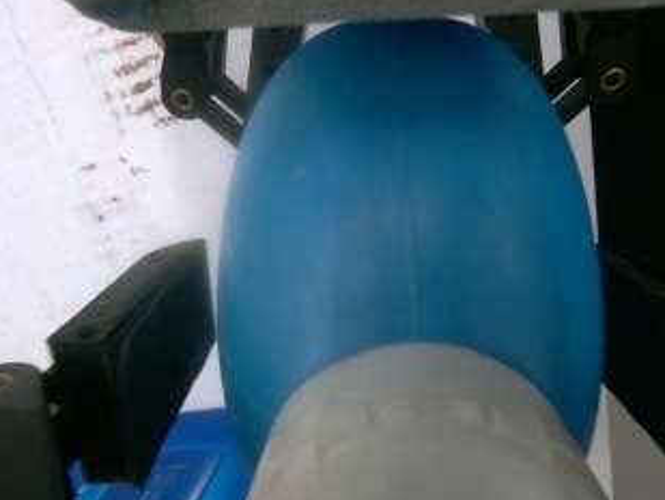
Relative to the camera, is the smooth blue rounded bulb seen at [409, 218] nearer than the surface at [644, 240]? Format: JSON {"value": true}
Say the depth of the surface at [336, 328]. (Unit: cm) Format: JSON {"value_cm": 7.2}
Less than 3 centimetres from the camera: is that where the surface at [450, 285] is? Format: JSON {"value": false}
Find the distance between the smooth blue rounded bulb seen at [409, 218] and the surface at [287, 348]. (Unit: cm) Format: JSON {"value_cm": 3.0}
